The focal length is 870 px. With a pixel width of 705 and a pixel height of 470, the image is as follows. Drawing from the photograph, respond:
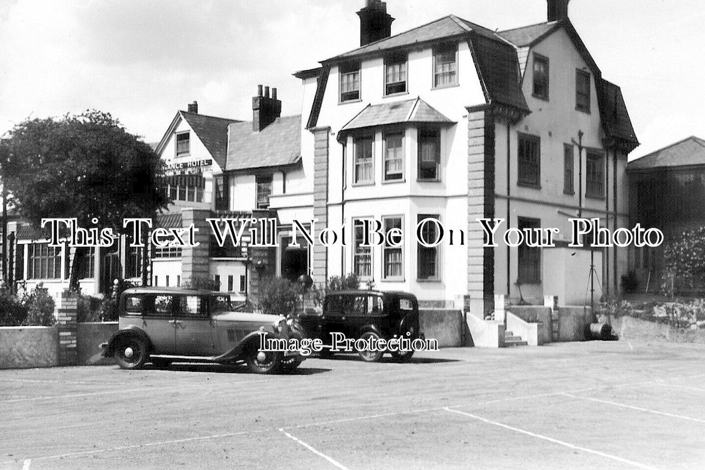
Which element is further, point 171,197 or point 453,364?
point 171,197

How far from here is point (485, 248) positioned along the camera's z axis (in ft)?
105

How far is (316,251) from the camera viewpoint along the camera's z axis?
35562 mm

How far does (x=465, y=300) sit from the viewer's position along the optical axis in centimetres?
2948

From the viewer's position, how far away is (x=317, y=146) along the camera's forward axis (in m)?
36.2

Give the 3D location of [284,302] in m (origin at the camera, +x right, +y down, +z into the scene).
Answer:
(-2.09, 2.05, 26.67)

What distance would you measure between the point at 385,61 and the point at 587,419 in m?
23.5

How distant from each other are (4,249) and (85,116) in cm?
1311

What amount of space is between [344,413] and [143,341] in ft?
26.3

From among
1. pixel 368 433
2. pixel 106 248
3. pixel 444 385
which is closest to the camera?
pixel 368 433

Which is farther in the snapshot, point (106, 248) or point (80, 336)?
point (106, 248)

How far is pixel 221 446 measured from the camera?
34.4ft

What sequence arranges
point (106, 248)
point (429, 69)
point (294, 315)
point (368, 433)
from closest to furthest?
1. point (368, 433)
2. point (294, 315)
3. point (429, 69)
4. point (106, 248)

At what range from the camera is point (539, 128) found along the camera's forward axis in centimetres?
3466

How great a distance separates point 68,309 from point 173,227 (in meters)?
21.4

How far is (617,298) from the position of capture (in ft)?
115

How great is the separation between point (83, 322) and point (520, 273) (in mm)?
17967

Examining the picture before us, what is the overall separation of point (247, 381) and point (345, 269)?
16.8 metres

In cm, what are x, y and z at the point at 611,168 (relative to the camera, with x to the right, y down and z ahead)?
(1155, -297, 3903)

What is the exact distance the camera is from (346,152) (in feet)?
114

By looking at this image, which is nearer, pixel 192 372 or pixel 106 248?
pixel 192 372

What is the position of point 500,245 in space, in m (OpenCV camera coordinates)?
(5.52, 0.38, 32.69)

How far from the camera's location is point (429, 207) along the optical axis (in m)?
32.9
